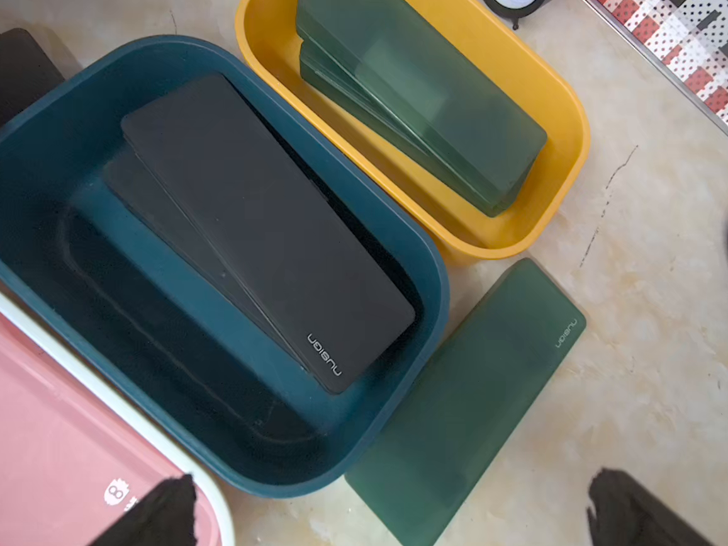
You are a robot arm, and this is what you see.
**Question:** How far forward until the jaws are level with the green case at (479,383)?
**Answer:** 16.6 cm.

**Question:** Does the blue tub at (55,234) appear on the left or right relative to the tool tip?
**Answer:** Left.

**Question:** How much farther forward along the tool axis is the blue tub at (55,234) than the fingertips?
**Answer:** 18.4 cm.

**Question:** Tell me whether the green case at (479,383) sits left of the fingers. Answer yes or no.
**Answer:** No.

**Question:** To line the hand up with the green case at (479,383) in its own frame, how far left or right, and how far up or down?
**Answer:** Right by 6.1 cm, down by 10.9 cm.

